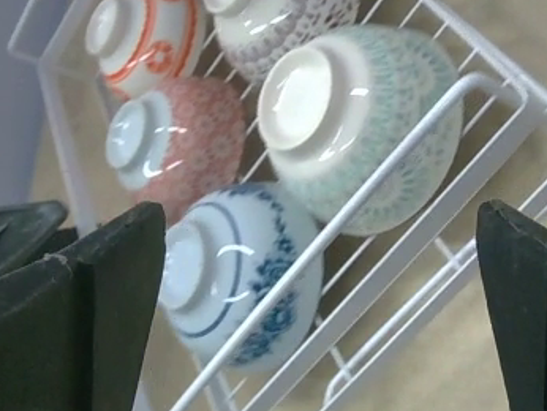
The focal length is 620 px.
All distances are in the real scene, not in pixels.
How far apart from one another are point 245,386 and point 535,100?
282mm

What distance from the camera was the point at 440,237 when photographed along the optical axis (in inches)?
13.59

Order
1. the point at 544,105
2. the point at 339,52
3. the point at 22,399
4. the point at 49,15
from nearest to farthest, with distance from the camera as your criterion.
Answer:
the point at 22,399
the point at 544,105
the point at 339,52
the point at 49,15

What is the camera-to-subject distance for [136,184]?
42.7 centimetres

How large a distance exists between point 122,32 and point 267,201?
0.715ft

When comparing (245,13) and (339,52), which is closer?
(339,52)

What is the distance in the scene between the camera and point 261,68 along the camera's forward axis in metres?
0.376

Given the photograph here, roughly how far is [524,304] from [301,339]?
0.248 m

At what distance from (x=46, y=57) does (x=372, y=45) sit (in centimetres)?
37.2

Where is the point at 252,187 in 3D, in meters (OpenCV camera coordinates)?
(-0.012, -0.011, 0.369)

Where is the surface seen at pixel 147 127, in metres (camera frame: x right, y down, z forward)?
(-0.083, -0.052, 0.417)

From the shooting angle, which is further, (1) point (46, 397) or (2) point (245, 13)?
(2) point (245, 13)

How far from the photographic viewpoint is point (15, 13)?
85.1cm

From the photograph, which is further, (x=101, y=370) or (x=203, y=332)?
(x=203, y=332)

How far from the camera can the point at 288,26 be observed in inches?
13.89

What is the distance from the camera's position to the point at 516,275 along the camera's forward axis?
118 millimetres

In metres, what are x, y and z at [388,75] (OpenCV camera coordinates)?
(0.053, -0.060, 0.281)

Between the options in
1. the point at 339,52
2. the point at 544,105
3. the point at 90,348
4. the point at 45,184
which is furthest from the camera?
the point at 45,184

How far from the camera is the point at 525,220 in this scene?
0.403 feet

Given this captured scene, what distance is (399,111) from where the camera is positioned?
0.277m

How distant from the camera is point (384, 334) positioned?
1.188 ft

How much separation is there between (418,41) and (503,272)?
198 mm

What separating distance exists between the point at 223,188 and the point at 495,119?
0.162 metres
